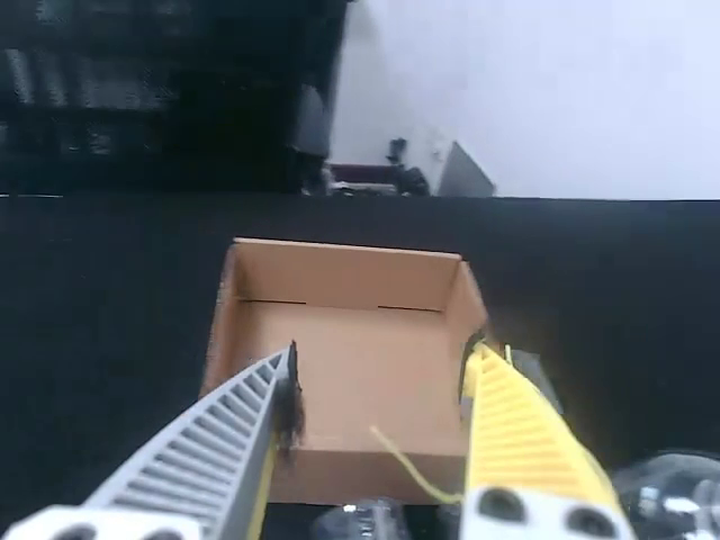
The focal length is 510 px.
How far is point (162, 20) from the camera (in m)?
0.524
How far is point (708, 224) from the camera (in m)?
0.564
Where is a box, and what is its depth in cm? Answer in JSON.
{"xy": [350, 280], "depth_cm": 35.9}
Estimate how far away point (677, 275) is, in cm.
47.7
